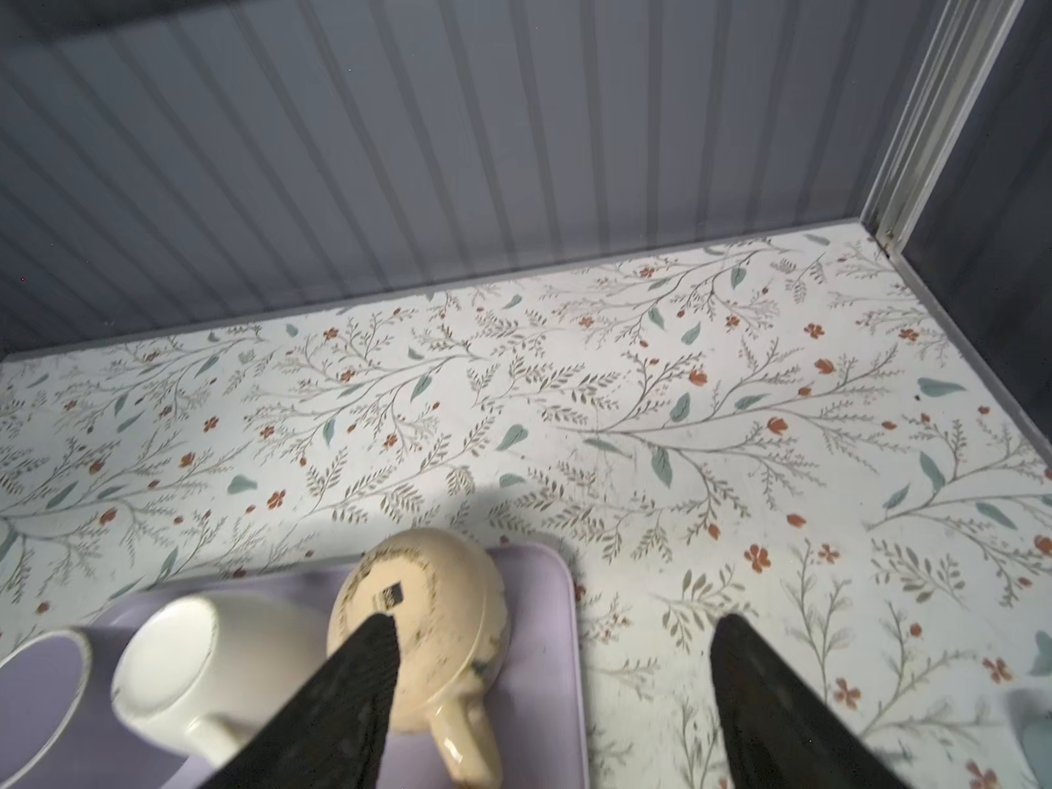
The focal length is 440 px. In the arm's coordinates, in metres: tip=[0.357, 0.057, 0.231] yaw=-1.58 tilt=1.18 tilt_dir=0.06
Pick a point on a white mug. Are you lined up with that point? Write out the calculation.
White mug: at (225, 653)
Going straight down, the gripper lands at: (610, 733)
Error right in the image ~ -0.187 m
Error up in the image ~ 0.026 m
Image right, in the arm's axes = (cos(yaw), sin(yaw)) = (cos(-1.58), sin(-1.58)) = (-0.009, -1.000)
Image up, in the arm's axes = (-sin(yaw), cos(yaw)) = (1.000, -0.009)
Move = error right * image right + error up * image up = -0.187 * (-0.009, -1.000) + 0.026 * (1.000, -0.009) = (0.028, 0.187) m
Goal = tip + move = (0.357, 0.057) + (0.028, 0.187) = (0.385, 0.244) m
Length of the move = sqrt(0.028**2 + 0.187**2) = 0.189 m
Lined up (within 0.02 m)? 0.189 >= 0.02, so no
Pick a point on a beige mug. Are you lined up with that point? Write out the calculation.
Beige mug: at (427, 579)
Going straight down, the gripper lands at: (610, 733)
Error right in the image ~ -0.088 m
Error up in the image ~ 0.057 m
Image right, in the arm's axes = (cos(yaw), sin(yaw)) = (cos(-1.58), sin(-1.58)) = (-0.009, -1.000)
Image up, in the arm's axes = (-sin(yaw), cos(yaw)) = (1.000, -0.009)
Move = error right * image right + error up * image up = -0.088 * (-0.009, -1.000) + 0.057 * (1.000, -0.009) = (0.058, 0.087) m
Goal = tip + move = (0.357, 0.057) + (0.058, 0.087) = (0.415, 0.144) m
Length of the move = sqrt(0.058**2 + 0.087**2) = 0.105 m
Lined up (within 0.02 m)? 0.105 >= 0.02, so no
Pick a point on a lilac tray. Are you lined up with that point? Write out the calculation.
Lilac tray: at (536, 692)
Going straight down, the gripper lands at: (610, 733)
Error right in the image ~ -0.044 m
Error up in the image ~ 0.020 m
Image right, in the arm's axes = (cos(yaw), sin(yaw)) = (cos(-1.58), sin(-1.58)) = (-0.009, -1.000)
Image up, in the arm's axes = (-sin(yaw), cos(yaw)) = (1.000, -0.009)
Move = error right * image right + error up * image up = -0.044 * (-0.009, -1.000) + 0.020 * (1.000, -0.009) = (0.020, 0.044) m
Goal = tip + move = (0.357, 0.057) + (0.020, 0.044) = (0.377, 0.101) m
Length of the move = sqrt(0.020**2 + 0.044**2) = 0.048 m
Lined up (within 0.02 m)? 0.048 >= 0.02, so no
